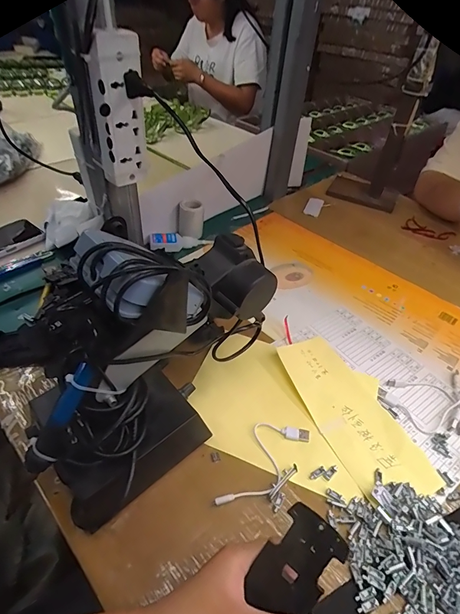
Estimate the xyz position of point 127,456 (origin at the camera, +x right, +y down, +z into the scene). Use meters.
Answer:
(-0.089, 0.130, 0.310)

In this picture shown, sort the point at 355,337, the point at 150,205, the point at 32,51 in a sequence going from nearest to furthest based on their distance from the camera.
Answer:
the point at 355,337, the point at 150,205, the point at 32,51

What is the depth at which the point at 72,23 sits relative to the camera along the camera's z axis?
386 mm

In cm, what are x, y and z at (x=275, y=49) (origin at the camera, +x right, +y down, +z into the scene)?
(8.2, -45.9, 63.9)

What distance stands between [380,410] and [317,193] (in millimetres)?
562

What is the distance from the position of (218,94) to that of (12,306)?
129.7cm

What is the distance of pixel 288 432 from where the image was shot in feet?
1.306

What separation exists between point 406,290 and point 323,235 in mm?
201

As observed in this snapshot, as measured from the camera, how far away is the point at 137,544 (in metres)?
0.323

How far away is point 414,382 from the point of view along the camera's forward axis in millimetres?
463

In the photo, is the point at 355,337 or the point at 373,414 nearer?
the point at 373,414

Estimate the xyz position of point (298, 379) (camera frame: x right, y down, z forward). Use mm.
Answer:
(86, 90, 448)

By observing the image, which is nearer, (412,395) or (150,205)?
(412,395)

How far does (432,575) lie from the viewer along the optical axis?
306 millimetres

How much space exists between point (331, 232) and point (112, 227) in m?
0.546

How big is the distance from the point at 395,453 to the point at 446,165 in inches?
30.84

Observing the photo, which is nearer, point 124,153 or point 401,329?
point 124,153

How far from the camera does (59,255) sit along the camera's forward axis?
1.892ft

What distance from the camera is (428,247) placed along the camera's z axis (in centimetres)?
69.9

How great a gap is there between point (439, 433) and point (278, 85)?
2.072ft

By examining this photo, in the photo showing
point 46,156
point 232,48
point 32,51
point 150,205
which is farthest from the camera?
point 32,51

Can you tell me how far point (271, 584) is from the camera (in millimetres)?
261

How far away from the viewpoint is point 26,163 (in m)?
0.766
